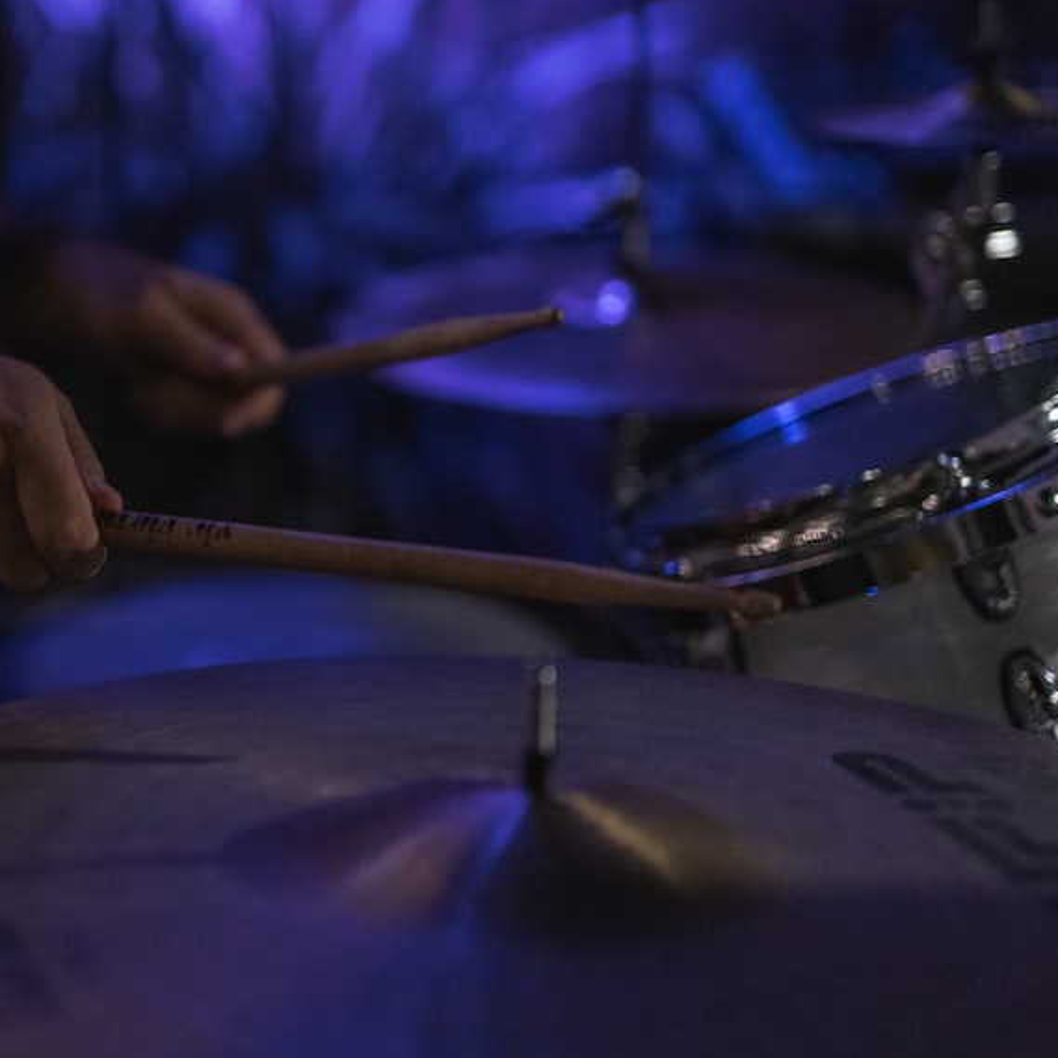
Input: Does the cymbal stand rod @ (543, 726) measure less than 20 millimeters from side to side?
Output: yes
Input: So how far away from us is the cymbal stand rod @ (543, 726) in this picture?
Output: about 987 millimeters
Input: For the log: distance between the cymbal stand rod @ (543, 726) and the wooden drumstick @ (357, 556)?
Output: about 113 millimeters
